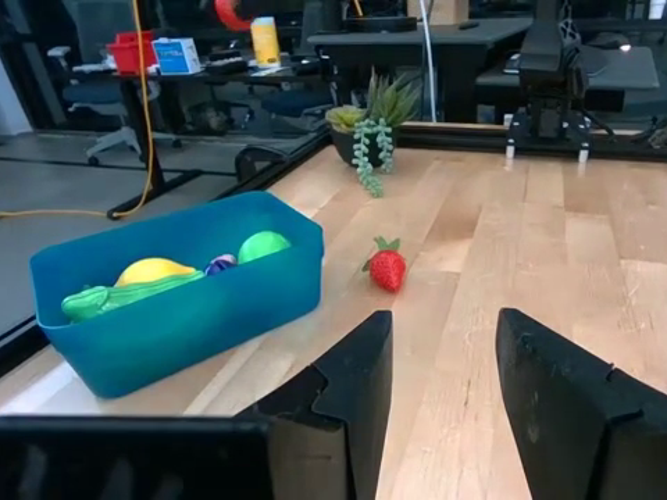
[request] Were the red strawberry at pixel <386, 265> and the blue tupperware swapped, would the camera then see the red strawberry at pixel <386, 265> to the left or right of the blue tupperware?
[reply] Left
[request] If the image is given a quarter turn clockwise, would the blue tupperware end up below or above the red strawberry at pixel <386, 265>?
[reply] Above
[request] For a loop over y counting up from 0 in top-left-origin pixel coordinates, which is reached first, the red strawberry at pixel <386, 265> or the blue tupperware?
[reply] The red strawberry
